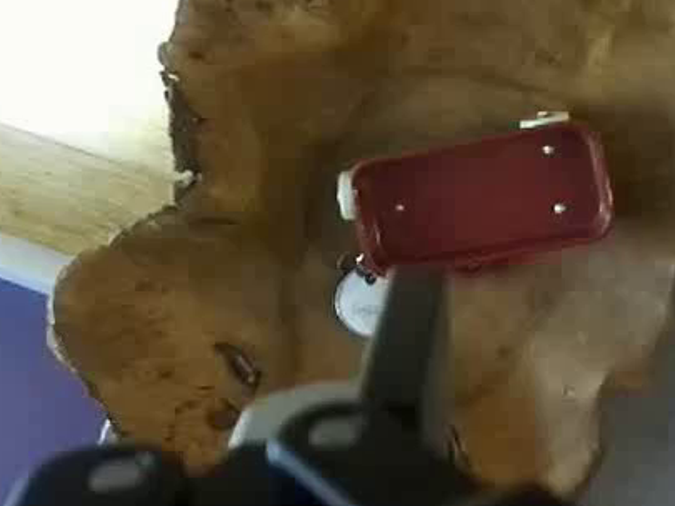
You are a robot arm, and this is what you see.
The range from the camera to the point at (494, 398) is 0.519 meters.
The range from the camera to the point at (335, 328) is 0.554 meters.
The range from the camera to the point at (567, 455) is 0.507 meters.
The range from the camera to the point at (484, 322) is 0.522 meters.
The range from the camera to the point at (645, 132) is 0.494 meters.
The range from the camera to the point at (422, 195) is 0.486 meters.
